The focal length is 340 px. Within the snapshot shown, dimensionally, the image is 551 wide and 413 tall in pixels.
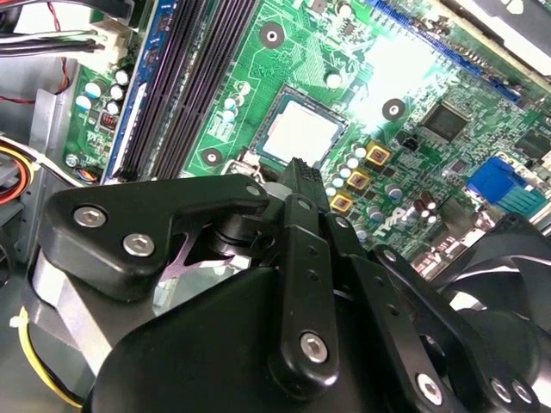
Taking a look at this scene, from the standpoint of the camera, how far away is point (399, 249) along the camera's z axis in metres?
0.24

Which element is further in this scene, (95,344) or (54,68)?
(54,68)

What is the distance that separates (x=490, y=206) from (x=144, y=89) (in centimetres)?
20.7

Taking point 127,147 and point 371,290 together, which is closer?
point 371,290

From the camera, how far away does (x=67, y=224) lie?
0.223 feet

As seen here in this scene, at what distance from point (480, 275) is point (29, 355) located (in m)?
0.25

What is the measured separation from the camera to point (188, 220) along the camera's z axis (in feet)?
0.31

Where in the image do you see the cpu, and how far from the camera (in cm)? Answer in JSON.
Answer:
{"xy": [298, 137], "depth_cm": 18.8}

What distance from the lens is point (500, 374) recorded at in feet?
0.29

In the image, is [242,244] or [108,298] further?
[242,244]

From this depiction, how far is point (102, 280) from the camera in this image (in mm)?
68

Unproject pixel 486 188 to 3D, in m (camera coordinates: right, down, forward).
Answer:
(0.120, -0.009, 0.191)

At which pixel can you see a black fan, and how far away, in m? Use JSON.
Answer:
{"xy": [508, 267], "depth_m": 0.166}

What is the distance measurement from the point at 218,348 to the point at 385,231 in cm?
18.8

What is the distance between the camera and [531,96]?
0.425 feet

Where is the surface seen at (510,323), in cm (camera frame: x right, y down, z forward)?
(9.7, 4.9, 13.8)

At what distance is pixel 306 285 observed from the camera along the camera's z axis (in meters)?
0.08

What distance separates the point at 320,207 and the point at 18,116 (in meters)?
0.20

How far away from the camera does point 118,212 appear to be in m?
0.08
